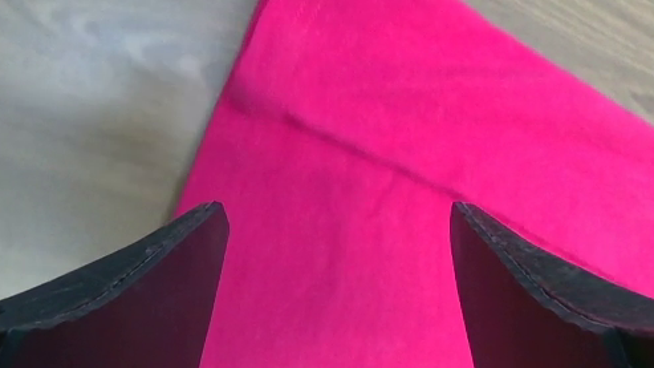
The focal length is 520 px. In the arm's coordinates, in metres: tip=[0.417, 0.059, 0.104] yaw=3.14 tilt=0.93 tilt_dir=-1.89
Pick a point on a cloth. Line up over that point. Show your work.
Cloth: pixel (378, 105)
Going straight down, the gripper lands at: (270, 188)
Error right in the picture ~ 0.050 m
Error up in the picture ~ 0.037 m
Picture right, in the arm's axes = (cos(yaw), sin(yaw)) = (cos(3.14), sin(3.14)) = (-1.000, 0.002)
Picture up, in the arm's axes = (-sin(yaw), cos(yaw)) = (-0.002, -1.000)
Move = error right * picture right + error up * picture up = 0.050 * (-1.000, 0.002) + 0.037 * (-0.002, -1.000) = (-0.050, -0.037) m
New position = tip + move = (0.417, 0.059) + (-0.050, -0.037) = (0.367, 0.022) m
Length of the move = sqrt((-0.050)**2 + (-0.037)**2) = 0.062 m
Lined up to begin with (within 0.02 m)? 0.062 >= 0.02, so no
